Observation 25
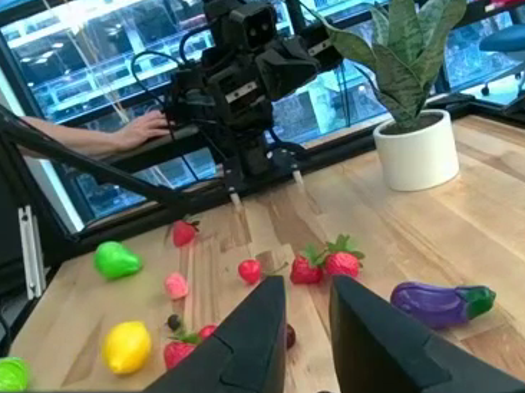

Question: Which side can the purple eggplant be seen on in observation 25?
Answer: Right

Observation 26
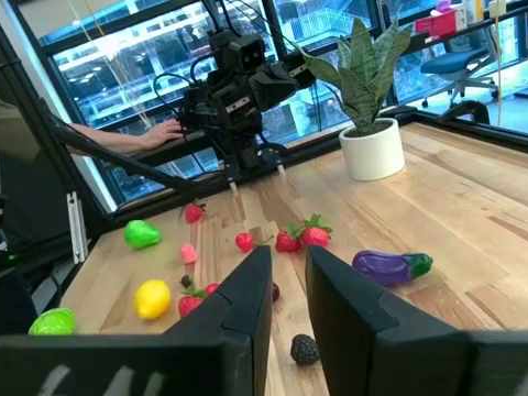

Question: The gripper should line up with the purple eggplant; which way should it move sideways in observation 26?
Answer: Right

